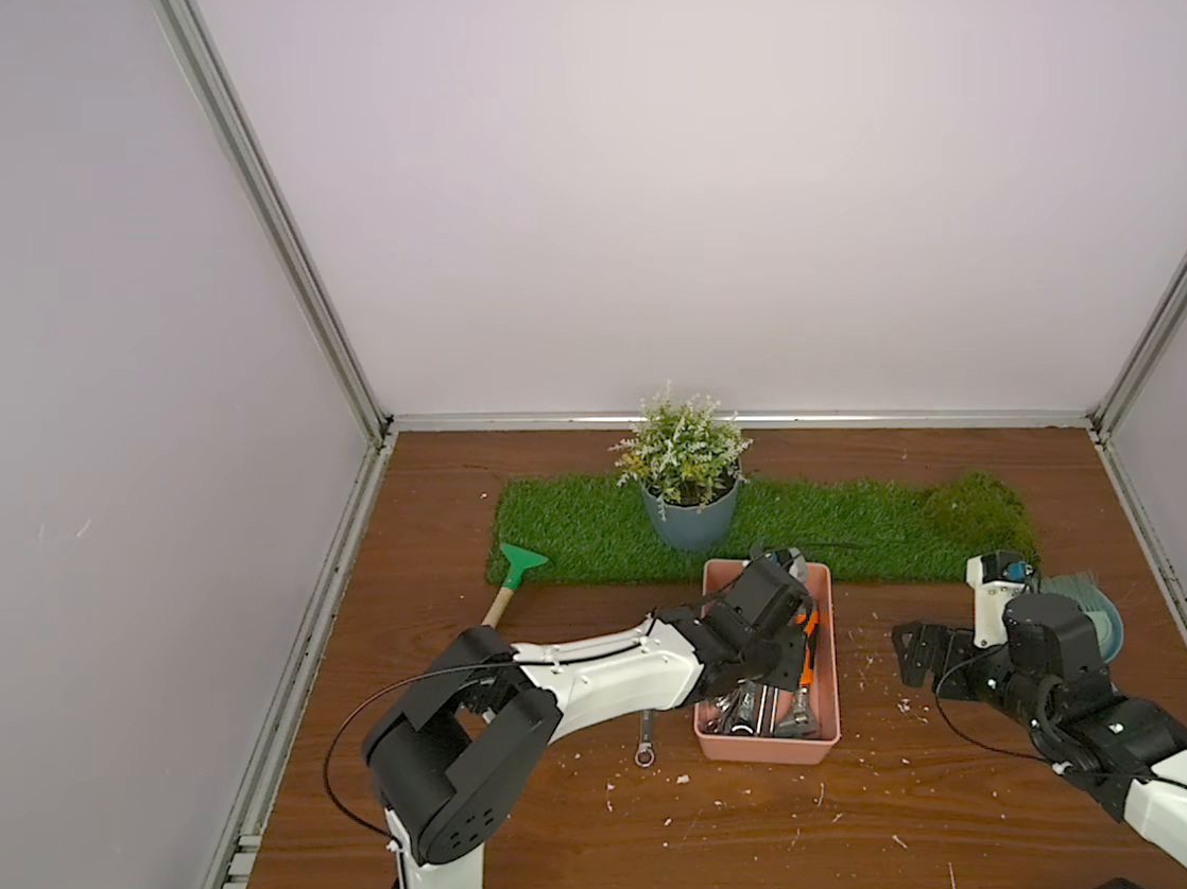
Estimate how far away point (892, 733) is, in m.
0.914
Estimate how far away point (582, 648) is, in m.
0.579
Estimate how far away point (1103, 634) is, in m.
0.968
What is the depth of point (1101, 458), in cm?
120.9
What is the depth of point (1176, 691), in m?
0.934
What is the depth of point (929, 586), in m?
1.040
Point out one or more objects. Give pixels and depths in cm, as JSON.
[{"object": "potted plant in grey pot", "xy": [685, 452], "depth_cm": 94.7}]
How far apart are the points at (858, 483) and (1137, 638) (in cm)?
40.5
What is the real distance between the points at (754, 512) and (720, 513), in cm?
14.6
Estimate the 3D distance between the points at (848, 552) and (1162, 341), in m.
0.548
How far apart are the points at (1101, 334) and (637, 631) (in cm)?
87.2
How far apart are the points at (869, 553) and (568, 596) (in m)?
0.412
